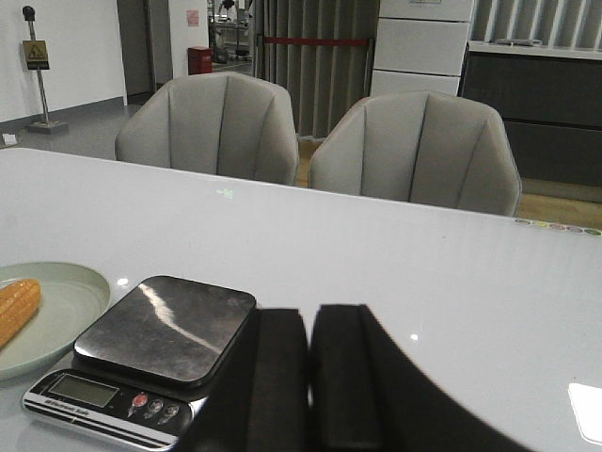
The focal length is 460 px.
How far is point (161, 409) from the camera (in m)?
0.38
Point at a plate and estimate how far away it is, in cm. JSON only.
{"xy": [76, 294], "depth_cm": 54.7}
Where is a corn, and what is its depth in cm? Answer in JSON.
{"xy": [22, 296], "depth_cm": 48.6}
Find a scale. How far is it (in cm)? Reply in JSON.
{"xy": [136, 379], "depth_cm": 40.4}
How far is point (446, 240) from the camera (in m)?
0.74
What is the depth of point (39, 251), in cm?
65.4
